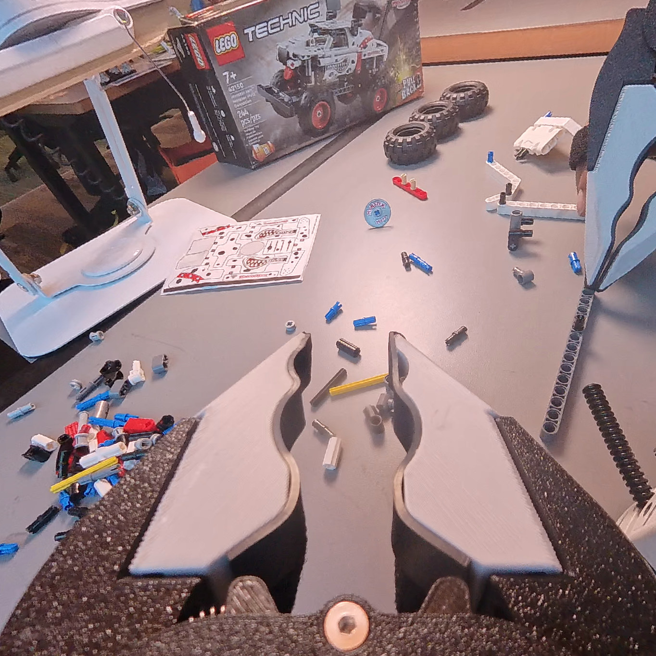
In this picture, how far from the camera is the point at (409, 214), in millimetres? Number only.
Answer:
365
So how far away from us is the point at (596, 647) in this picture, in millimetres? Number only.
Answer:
45
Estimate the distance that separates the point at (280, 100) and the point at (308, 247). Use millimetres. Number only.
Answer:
241
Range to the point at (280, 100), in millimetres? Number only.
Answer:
504
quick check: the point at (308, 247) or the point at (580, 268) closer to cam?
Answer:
point at (580, 268)
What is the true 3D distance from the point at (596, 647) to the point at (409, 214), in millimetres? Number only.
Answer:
353
